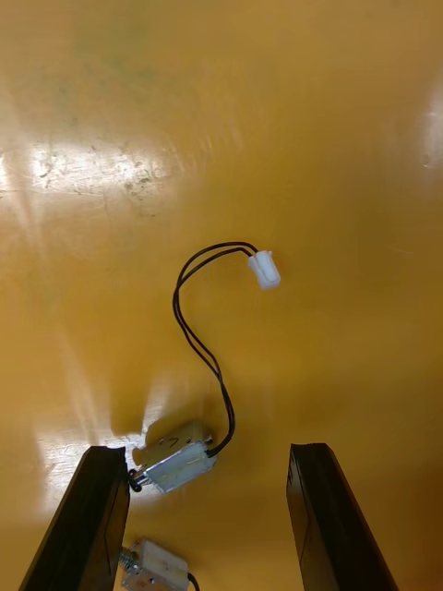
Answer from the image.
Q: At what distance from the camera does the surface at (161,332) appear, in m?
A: Roughly 0.103 metres
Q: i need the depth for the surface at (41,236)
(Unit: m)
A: Roughly 0.094 metres
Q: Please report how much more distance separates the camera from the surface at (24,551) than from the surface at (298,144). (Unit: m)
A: Roughly 0.035 metres
